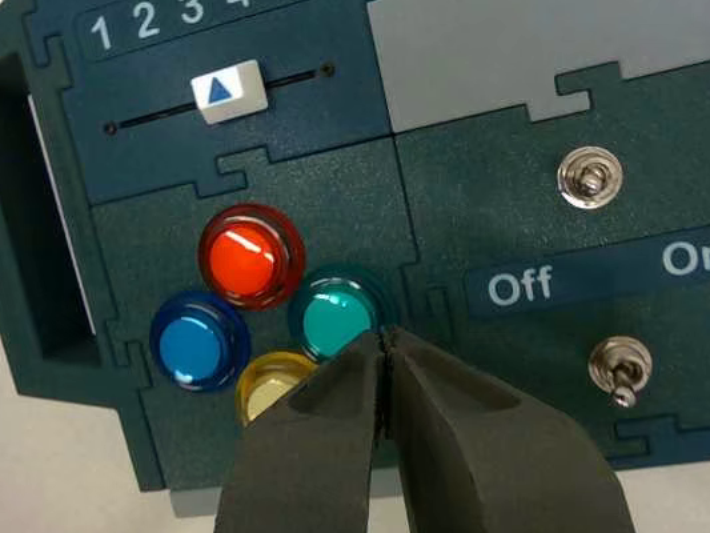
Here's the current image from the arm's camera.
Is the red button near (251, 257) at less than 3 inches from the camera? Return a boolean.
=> false
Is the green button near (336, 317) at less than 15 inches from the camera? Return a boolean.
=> true
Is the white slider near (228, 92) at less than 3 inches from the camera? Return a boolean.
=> false
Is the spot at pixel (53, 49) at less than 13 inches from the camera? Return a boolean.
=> true
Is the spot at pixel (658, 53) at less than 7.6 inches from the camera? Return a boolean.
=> true
